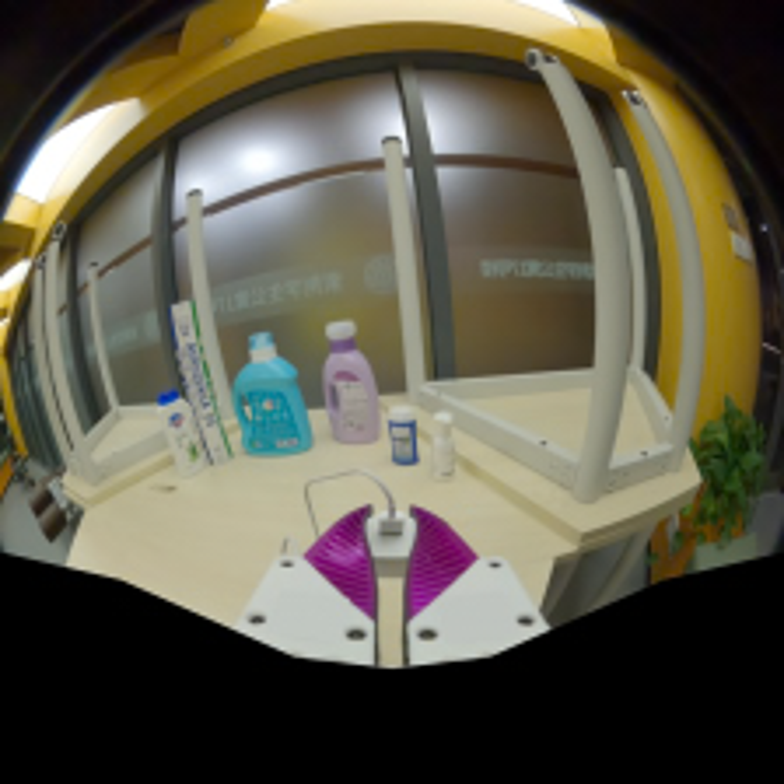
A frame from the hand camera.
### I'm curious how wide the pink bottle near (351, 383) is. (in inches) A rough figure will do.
4 in

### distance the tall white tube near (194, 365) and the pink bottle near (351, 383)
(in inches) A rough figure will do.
14 in

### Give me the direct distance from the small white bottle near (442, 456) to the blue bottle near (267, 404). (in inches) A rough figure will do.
15 in

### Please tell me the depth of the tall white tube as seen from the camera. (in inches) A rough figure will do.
22 in

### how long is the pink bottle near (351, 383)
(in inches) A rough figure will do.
11 in

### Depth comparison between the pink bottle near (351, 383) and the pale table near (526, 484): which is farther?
the pink bottle

